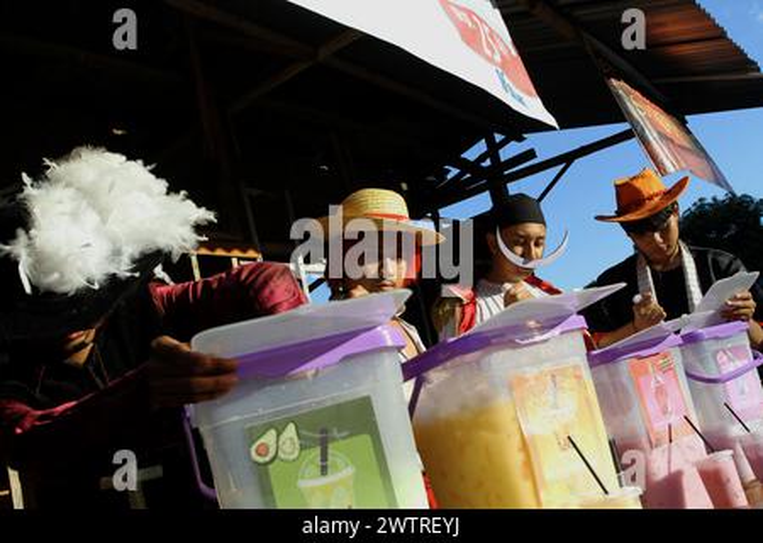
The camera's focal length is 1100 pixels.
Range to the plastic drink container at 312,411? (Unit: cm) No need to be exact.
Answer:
The plastic drink container at 312,411 sits about 158 cm away.
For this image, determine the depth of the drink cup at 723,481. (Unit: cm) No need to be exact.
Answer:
Estimated at 198 cm.
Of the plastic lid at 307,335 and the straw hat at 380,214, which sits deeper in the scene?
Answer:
That's the straw hat.
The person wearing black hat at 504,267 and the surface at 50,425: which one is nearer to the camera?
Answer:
The surface at 50,425 is closer.
